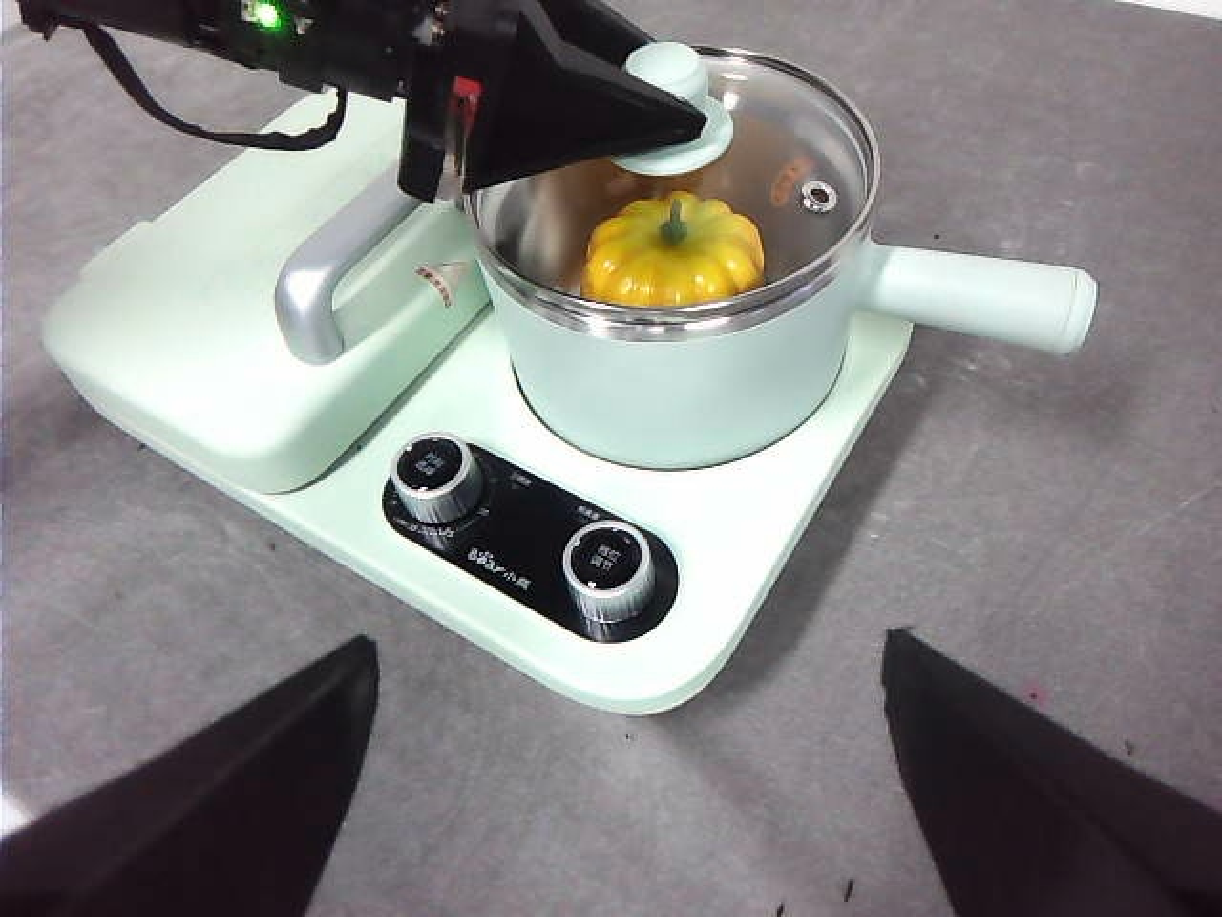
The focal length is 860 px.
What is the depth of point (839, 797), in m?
0.331
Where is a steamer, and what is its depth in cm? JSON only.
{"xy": [688, 392], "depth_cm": 31.8}
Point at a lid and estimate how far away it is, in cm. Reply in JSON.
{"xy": [783, 144], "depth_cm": 34.5}
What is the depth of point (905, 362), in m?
0.452
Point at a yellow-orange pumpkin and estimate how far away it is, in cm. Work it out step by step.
Location: (673, 255)
Edge pixels: (587, 248), (762, 248)
Apparent size = 762 - 587 = 175 px
Real size ≈ 7.5 cm
Distance = focal length × real size / apparent size = 860 × 7.5 / 175 = 36.9 cm
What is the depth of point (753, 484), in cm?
35.1
